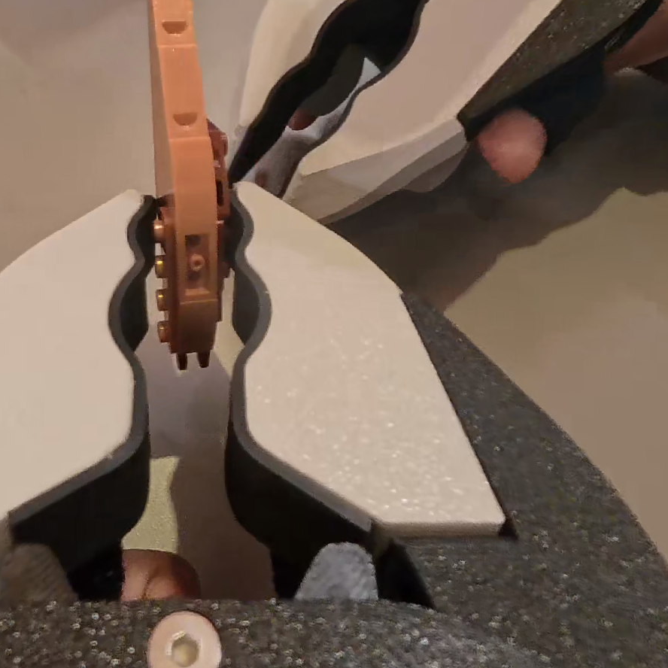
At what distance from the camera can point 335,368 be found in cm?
8.5

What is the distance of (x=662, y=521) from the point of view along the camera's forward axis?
0.660ft

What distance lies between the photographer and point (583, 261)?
23.7 cm

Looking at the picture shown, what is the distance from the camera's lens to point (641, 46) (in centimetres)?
19.9

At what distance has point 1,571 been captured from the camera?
61mm

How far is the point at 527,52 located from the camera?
0.146m

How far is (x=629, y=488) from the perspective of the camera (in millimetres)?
203

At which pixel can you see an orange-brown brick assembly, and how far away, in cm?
(175, 80), 10.5 cm
